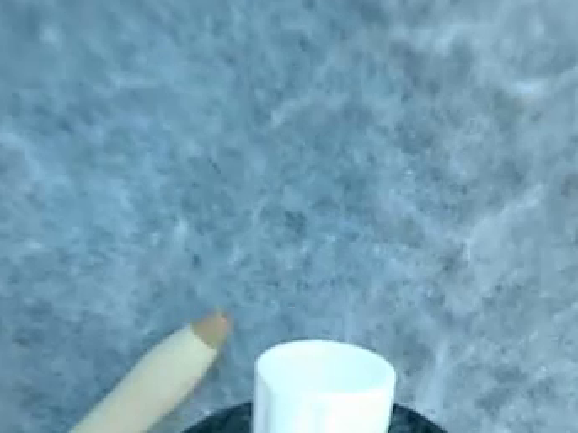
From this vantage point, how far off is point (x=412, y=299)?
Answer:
0.142 m
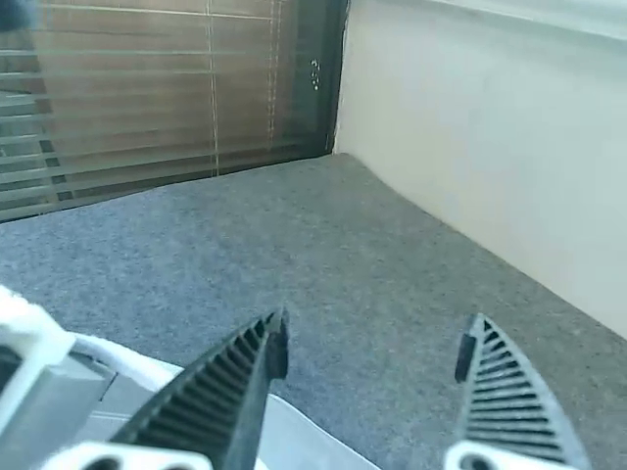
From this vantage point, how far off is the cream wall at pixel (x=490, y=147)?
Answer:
0.478 m
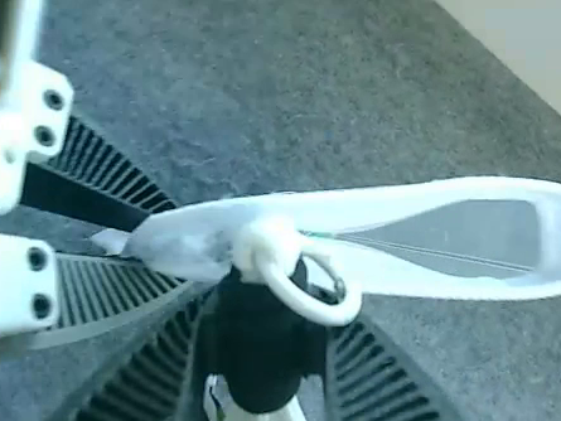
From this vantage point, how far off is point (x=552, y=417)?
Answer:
0.352 m
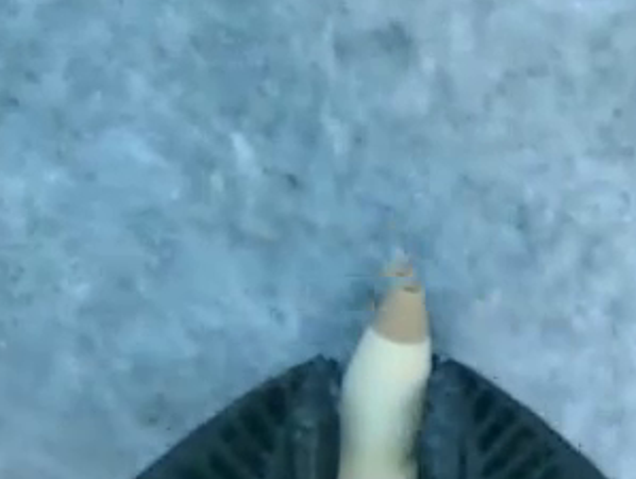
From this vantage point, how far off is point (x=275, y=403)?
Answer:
0.114 m
